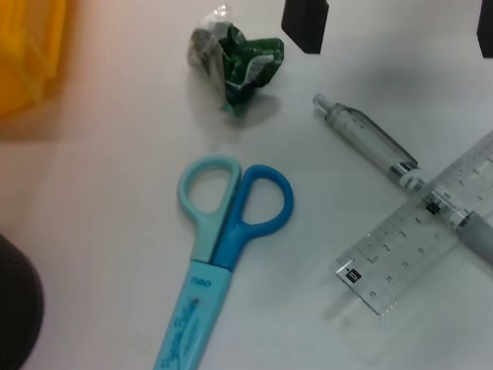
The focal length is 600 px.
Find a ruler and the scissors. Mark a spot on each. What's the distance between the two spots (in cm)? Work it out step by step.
Ruler: at (399, 252), depth: about 25.2 cm
Scissors: at (222, 236), depth: about 26.5 cm
Gap across the image: about 7.7 cm
Depth gap = 26.5 - 25.2 = 1.3 cm
Distance = sqrt(gap across the image^2 + depth gap^2) = sqrt(7.7^2 + 1.3^2) = 7.8 cm
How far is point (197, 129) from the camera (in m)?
0.295
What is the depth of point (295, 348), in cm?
25.1
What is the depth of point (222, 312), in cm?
25.7
